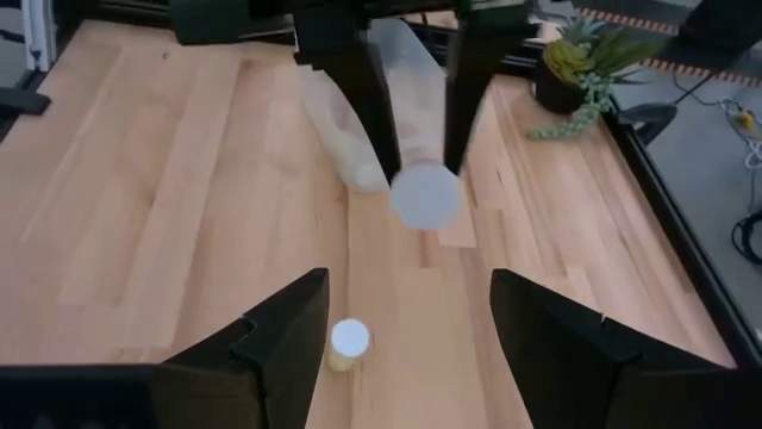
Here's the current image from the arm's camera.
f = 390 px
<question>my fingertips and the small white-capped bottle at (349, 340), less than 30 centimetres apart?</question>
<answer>yes</answer>
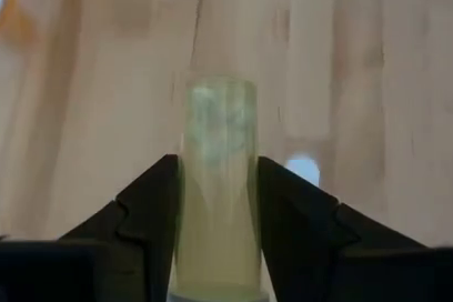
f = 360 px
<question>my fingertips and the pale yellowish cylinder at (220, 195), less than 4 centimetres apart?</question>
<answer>yes</answer>
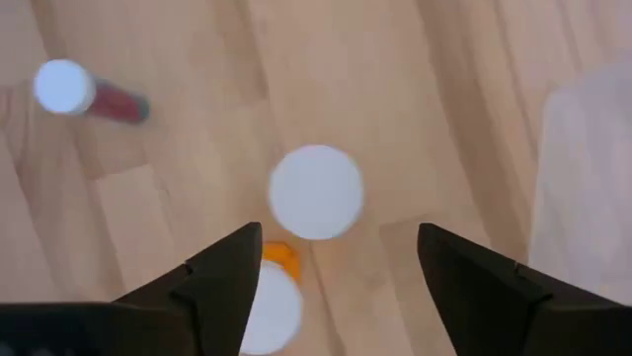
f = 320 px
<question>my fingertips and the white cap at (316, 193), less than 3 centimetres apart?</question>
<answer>no</answer>
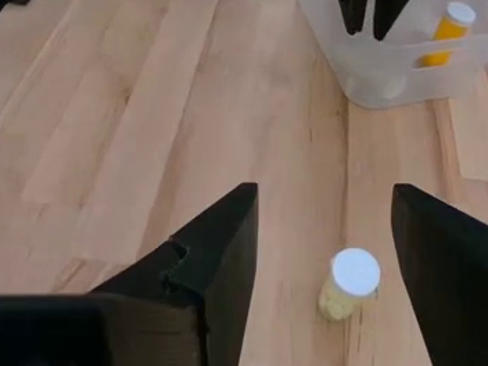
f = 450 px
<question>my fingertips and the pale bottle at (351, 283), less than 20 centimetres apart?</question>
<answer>yes</answer>
